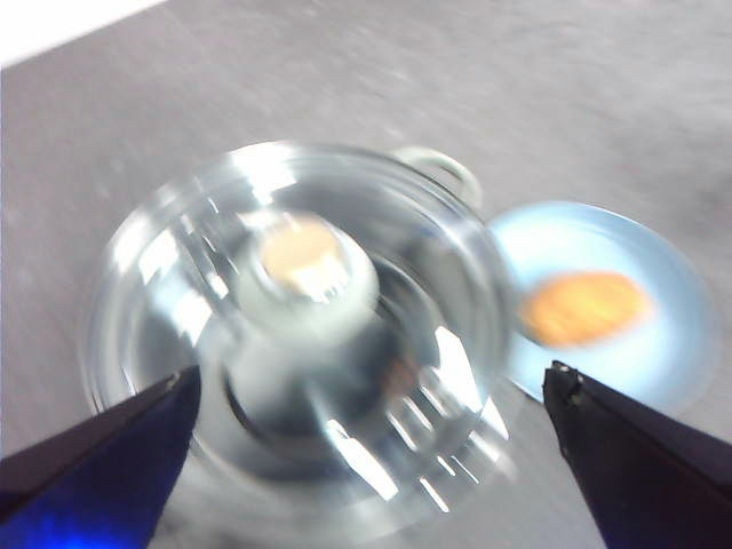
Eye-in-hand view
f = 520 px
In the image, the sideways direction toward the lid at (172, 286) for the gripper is left.
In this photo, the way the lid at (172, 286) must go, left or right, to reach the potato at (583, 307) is right.
